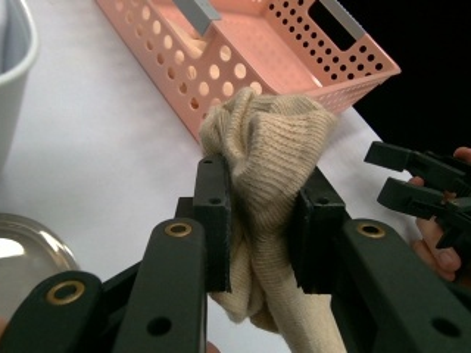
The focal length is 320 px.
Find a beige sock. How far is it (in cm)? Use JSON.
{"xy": [262, 169], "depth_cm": 8.7}
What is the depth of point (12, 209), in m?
0.150
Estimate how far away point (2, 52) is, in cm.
12.5
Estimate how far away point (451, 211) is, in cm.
23.5
